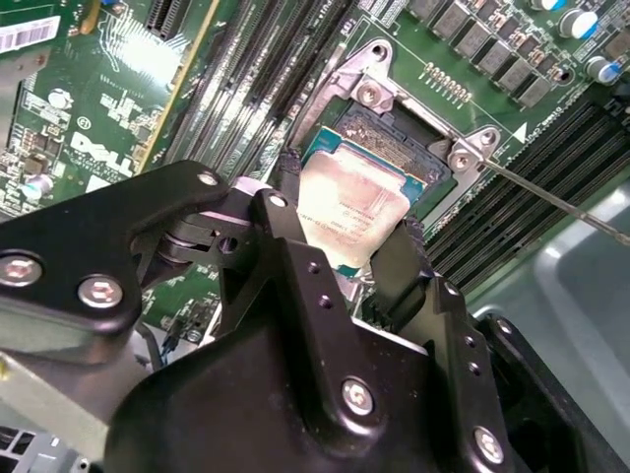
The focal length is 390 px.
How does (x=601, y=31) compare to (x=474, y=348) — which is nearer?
(x=474, y=348)

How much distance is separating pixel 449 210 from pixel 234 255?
0.353 ft

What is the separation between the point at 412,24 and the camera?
133 millimetres

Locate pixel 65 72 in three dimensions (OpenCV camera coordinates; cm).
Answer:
(-9.4, -6.1, 14.6)

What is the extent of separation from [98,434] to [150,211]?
43 millimetres

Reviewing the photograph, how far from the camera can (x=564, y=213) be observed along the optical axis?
0.562ft

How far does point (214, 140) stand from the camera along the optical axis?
0.516 feet

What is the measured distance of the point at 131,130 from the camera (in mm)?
159

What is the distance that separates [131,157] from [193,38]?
2.28 inches

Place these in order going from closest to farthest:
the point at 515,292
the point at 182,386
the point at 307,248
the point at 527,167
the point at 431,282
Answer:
the point at 182,386
the point at 307,248
the point at 431,282
the point at 527,167
the point at 515,292

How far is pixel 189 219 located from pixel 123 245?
0.084ft

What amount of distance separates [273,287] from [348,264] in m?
0.08

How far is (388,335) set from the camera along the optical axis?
91mm

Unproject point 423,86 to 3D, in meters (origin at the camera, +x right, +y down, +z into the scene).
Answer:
(0.041, -0.055, 0.145)

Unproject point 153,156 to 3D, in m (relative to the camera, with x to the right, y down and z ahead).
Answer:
(-0.057, -0.028, 0.138)

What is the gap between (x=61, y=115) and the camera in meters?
0.16

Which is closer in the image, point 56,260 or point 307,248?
point 56,260

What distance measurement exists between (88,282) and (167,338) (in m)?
0.17

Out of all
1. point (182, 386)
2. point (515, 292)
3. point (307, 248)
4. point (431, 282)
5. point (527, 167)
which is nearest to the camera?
point (182, 386)

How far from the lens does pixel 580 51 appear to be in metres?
0.14

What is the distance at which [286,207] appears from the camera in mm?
109

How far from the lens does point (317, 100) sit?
14.8cm

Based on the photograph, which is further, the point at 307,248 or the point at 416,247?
the point at 416,247
